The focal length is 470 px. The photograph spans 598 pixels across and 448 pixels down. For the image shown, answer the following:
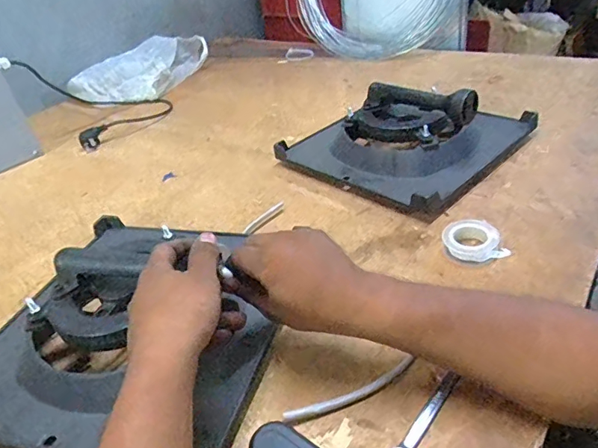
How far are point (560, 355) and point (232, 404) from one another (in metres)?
0.262

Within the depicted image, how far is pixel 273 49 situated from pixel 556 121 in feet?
2.933

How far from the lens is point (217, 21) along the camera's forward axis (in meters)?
1.544

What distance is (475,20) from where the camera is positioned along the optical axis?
6.878 ft

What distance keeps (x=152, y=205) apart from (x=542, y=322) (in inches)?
22.29

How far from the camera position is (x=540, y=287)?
460 mm

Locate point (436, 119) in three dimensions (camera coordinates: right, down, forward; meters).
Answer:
(0.200, -0.152, 0.663)

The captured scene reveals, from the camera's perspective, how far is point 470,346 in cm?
33.0

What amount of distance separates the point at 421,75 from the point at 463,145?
0.421 m

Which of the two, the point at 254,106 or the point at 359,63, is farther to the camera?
the point at 359,63

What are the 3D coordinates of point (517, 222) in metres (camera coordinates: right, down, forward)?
(0.264, -0.001, 0.545)

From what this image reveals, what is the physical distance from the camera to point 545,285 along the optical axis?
459 mm

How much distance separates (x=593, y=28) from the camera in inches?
89.87

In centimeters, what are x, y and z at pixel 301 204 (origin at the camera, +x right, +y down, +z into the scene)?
(0.4, -2.8, 66.7)

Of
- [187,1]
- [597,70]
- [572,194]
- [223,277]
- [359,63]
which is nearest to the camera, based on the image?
[223,277]

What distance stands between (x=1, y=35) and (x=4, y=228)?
0.671 m

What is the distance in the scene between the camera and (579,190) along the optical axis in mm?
583

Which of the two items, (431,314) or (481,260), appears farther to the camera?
(481,260)

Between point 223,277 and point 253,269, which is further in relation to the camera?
point 223,277

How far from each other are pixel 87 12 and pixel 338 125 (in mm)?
882

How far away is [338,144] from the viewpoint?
2.398 feet

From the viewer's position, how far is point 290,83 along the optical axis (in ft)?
3.566

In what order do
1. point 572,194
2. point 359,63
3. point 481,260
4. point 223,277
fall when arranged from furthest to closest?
point 359,63
point 572,194
point 481,260
point 223,277
